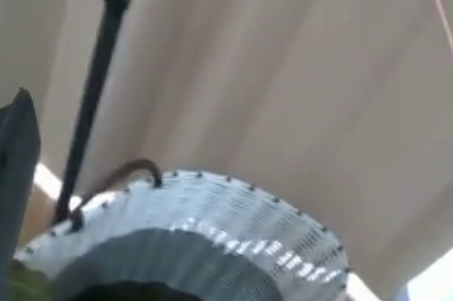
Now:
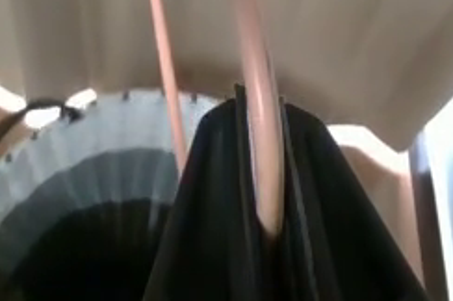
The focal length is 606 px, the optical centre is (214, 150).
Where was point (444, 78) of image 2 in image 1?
[436, 237]
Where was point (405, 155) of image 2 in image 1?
out of view
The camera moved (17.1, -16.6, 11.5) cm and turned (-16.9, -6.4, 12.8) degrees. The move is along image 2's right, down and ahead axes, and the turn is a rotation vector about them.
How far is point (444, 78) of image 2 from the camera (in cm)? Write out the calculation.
Same point in image 1: (436, 237)
Lens distortion: small
Corrected for the turn = (436, 237) rotated by (16.9, 6.4, -12.8) degrees = (514, -5)
Disparity in y = -5 − 78 = -83 px
Pixels from centre = -5 − 150 = -155 px
Depth = (focal length × move down − pixels from centre × move ahead) ÷ disparity = (606 × (-16.6) − (-155) × 11.5) ÷ (-83) = (-10059.6 − (-1782.5)) ÷ (-83) = -8277.1 ÷ (-83) = 99.7 cm
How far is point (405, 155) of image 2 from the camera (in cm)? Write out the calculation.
Same point in image 1: out of view, so can't triangulate
Depth ≈ 120.6 cm
